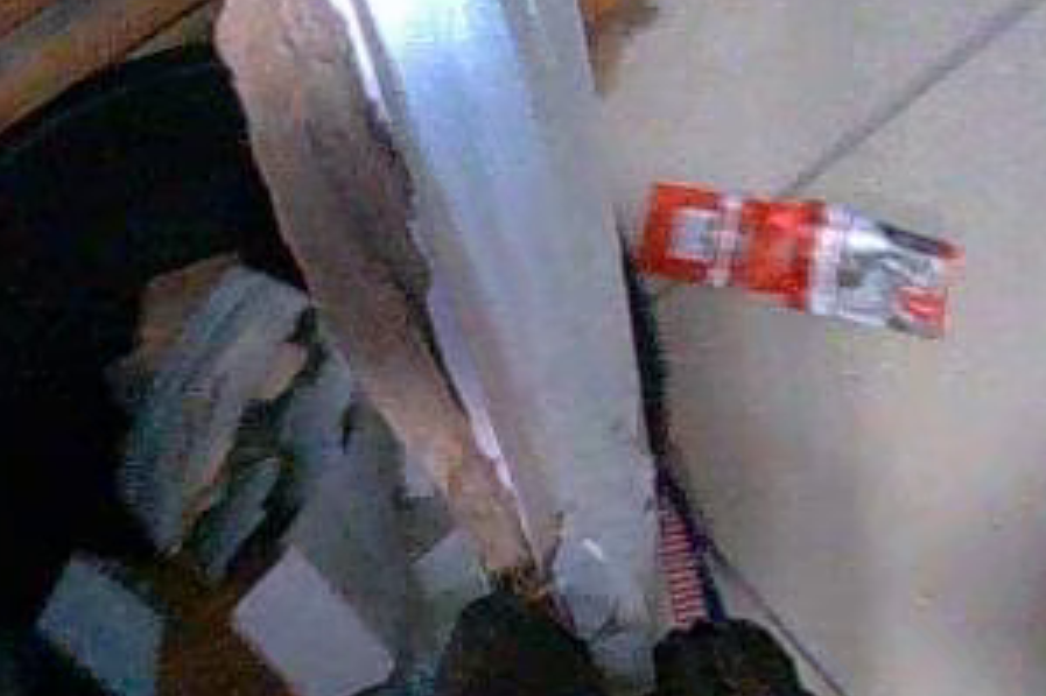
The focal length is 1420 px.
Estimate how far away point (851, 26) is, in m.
0.793
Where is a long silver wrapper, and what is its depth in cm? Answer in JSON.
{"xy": [449, 113], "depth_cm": 8.9}
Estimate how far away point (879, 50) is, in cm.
79.0
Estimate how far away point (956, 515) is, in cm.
73.5
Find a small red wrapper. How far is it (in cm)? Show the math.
Pixel: (795, 257)
Opposite edges: (640, 216), (950, 290)
Size in the image = sqrt((950 - 640)^2 + (290 - 216)^2) = 319 px
True size: about 17.1 cm
Distance = focal length * true size / size in the image = 1420 * 17.1 / 319 = 76.1 cm
